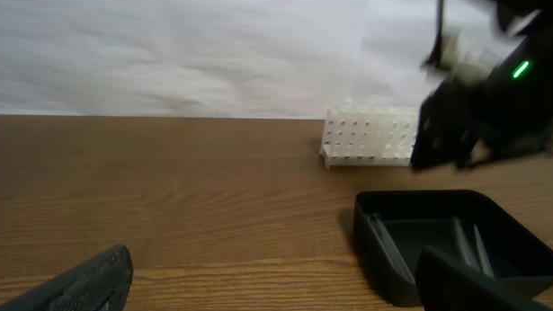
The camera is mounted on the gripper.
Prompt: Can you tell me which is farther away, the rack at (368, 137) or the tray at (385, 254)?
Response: the rack

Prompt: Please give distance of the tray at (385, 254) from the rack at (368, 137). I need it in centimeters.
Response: 24.3 centimeters

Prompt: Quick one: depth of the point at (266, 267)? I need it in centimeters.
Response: 30.3 centimeters

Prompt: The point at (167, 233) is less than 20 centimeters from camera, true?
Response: no

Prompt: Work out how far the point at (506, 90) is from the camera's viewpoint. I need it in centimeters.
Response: 23.0 centimeters

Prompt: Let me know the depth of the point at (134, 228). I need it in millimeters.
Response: 333 millimeters

